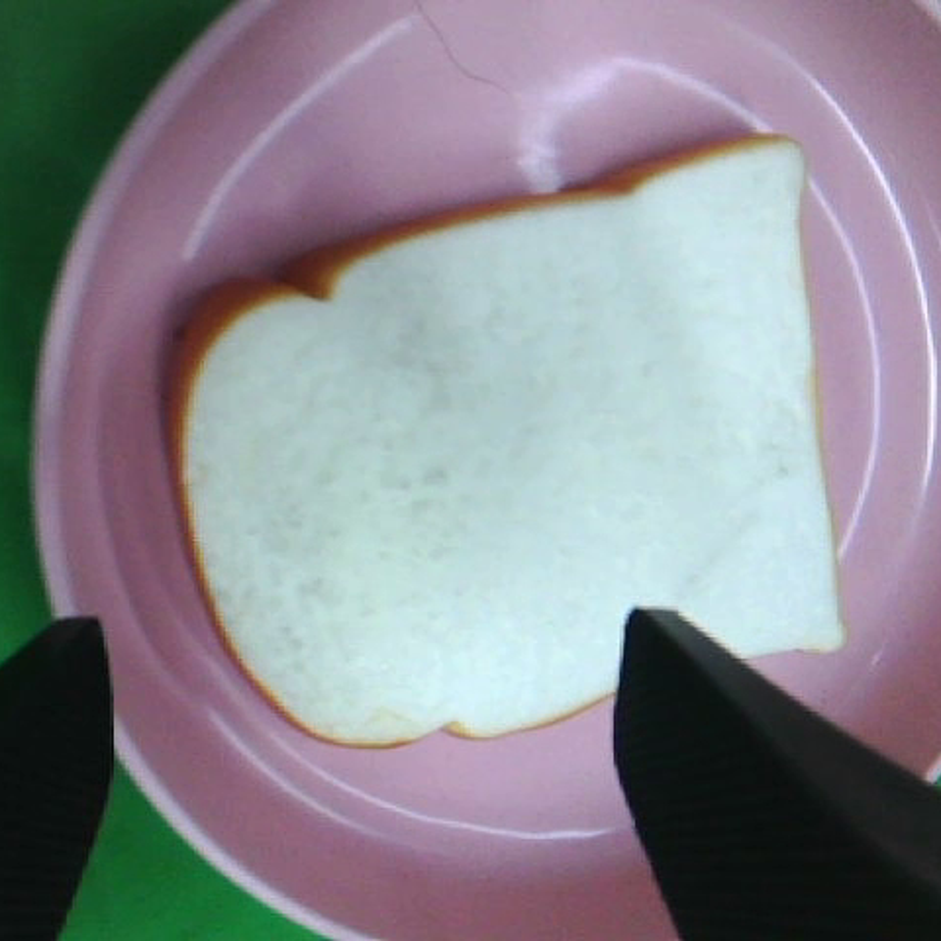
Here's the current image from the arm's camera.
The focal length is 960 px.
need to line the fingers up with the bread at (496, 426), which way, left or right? right
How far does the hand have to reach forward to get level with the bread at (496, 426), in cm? 6 cm
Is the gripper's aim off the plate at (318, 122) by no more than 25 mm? no
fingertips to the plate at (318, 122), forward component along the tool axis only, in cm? 8 cm
